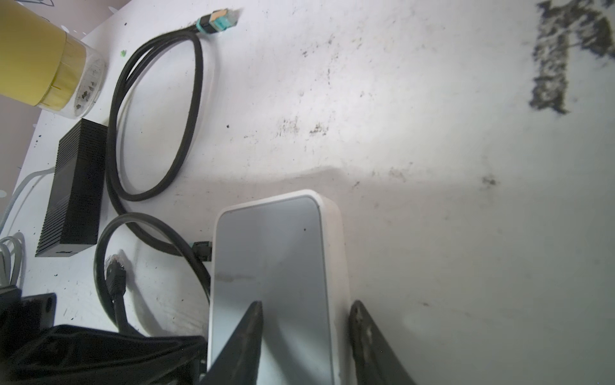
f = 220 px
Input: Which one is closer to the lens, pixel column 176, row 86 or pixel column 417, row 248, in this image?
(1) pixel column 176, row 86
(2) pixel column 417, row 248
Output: (2)
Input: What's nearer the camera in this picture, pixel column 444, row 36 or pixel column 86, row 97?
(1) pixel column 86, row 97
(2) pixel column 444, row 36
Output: (2)
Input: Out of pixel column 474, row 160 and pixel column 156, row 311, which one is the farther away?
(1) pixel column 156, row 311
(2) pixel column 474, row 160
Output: (1)
